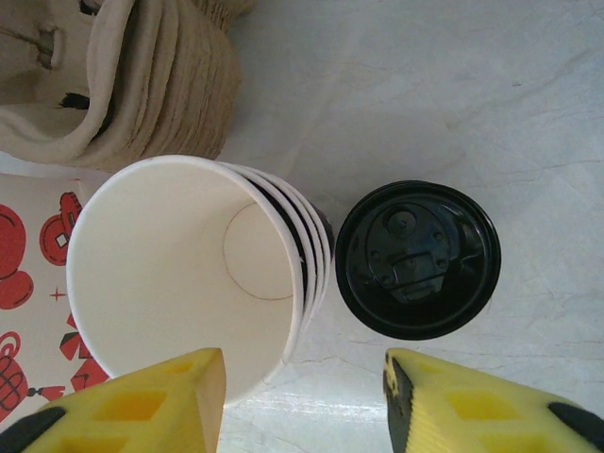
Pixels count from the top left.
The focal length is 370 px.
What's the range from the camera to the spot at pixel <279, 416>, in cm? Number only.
29.5
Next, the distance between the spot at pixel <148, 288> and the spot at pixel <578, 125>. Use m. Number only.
0.274
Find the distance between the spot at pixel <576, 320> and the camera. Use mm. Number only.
242
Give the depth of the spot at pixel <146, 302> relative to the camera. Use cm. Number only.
16.3
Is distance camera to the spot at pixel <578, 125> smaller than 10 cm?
no
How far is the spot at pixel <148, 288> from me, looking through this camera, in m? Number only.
0.167
